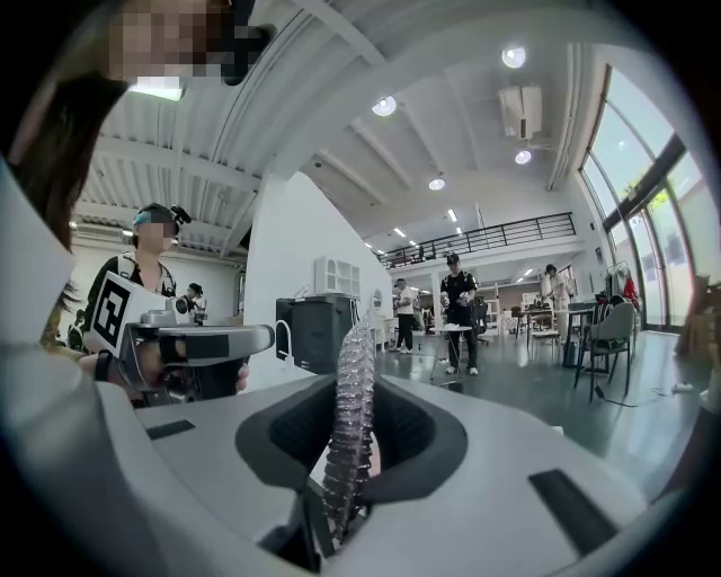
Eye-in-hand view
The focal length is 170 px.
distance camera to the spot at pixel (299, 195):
8.8 feet.
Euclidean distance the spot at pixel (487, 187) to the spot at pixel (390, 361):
20.7 feet.
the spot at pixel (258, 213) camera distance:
4.7 feet.
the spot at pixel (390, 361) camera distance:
9.3 feet.
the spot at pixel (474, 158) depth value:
12.8 feet.
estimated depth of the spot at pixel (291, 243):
8.0 feet.
